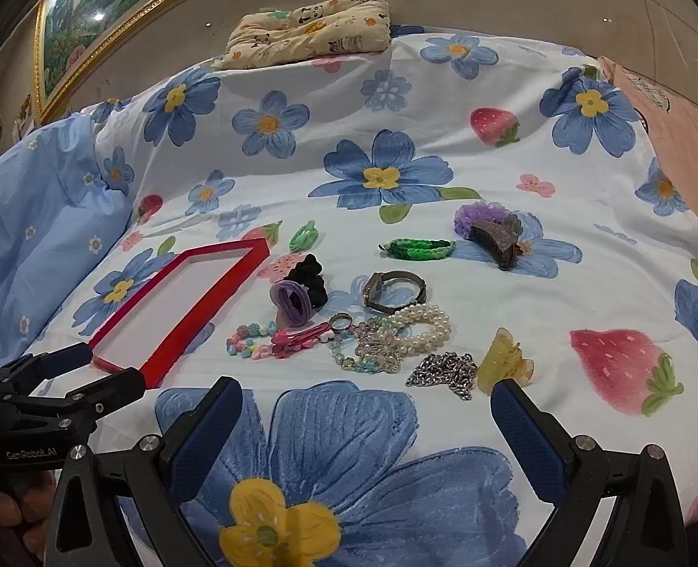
1. what's the real distance the spot at (165, 106) to the spot at (306, 99)
1: 28.2 centimetres
2: 55.6 centimetres
3: 39.6 centimetres
3
2. what's the real distance the spot at (574, 236) to the spot at (323, 498)
1: 42.9 centimetres
2: 80.3 centimetres
1
3. what's the real distance the spot at (131, 256) to the spot at (169, 255)
1: 62.8 centimetres
2: 32.8 centimetres
3: 9.0 centimetres
4: 17.2 centimetres
4
4. The spot at (574, 236) vs the spot at (306, 99): is the first one farther from the camera?
1: Yes
2: No
2
5. closest to cam between the spot at (169, 255) and the spot at (323, 498)?
1: the spot at (323, 498)
2: the spot at (169, 255)
1
6. i need the depth for the spot at (131, 256)
1: 622.6 centimetres
2: 285.9 centimetres
3: 131.3 centimetres
4: 60.3 centimetres
4
7. Tell me the distance from the viewpoint to the spot at (402, 60).
1: 101.2 centimetres
2: 52.7 centimetres
3: 27.4 centimetres
4: 194.4 centimetres
2
